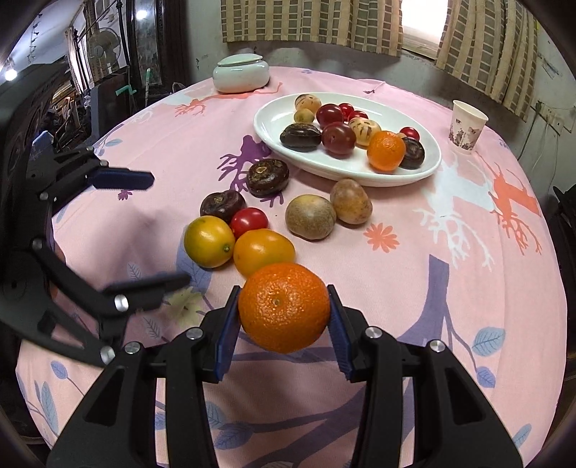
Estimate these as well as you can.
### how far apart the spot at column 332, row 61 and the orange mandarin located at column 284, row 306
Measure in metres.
1.144

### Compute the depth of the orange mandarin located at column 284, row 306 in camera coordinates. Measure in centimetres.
9.2

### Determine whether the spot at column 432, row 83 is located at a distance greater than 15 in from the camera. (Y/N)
Y

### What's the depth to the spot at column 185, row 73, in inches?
43.6

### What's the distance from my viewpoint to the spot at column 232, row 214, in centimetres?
18.1

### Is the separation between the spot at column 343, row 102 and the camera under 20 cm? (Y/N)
N

